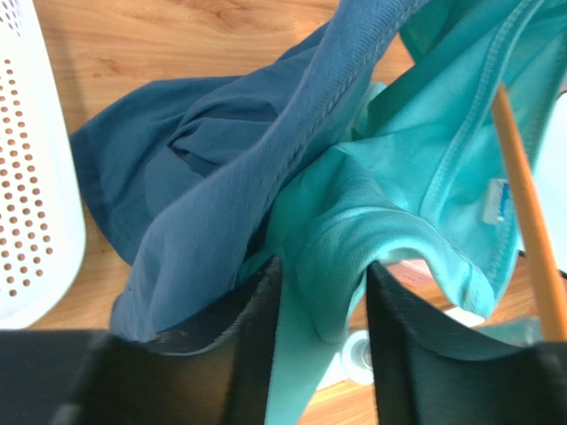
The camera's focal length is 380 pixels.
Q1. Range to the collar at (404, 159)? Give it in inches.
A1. 6.5 inches

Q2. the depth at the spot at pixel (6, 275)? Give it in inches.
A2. 14.2 inches

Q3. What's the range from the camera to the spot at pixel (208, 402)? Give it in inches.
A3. 2.3 inches

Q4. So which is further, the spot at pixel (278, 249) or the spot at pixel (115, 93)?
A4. the spot at pixel (115, 93)

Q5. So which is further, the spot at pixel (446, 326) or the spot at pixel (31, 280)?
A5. the spot at pixel (31, 280)

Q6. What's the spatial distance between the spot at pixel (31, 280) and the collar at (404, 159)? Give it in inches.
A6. 13.9 inches

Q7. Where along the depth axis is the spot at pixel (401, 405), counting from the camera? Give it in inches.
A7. 3.0 inches

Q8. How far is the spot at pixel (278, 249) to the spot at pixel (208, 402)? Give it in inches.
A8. 3.5 inches

